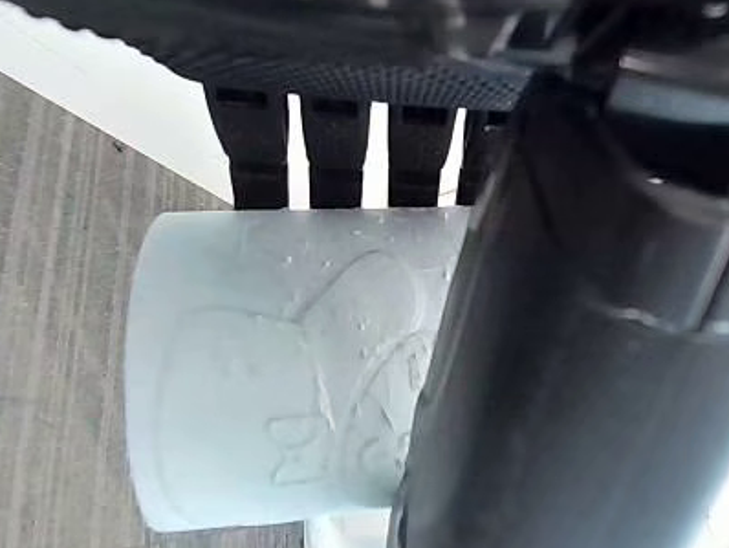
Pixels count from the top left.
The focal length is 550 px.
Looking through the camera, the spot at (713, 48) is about 0.05 m away.
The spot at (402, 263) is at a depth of 0.10 m.
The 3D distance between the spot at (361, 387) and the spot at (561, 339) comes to 0.05 m.
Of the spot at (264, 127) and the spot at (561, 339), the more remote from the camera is the spot at (264, 127).
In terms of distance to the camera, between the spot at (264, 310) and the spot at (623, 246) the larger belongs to the spot at (264, 310).
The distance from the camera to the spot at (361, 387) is 0.10 m.
